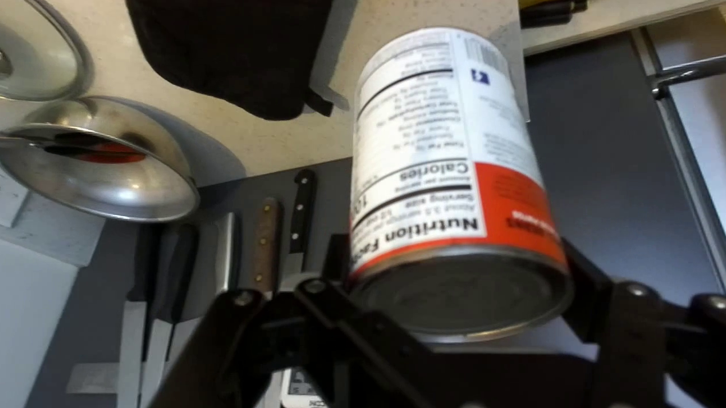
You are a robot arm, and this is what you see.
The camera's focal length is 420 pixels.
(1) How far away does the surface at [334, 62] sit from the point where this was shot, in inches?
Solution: Roughly 15.4 in from the viewpoint.
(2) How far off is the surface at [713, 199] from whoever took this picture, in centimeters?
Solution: 36.2 cm or so.
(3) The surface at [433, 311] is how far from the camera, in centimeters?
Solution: Somewhere near 14.9 cm.
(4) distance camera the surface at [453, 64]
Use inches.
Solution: Depth: 6.3 in.
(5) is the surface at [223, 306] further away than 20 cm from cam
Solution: no
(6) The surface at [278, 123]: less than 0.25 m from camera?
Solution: no
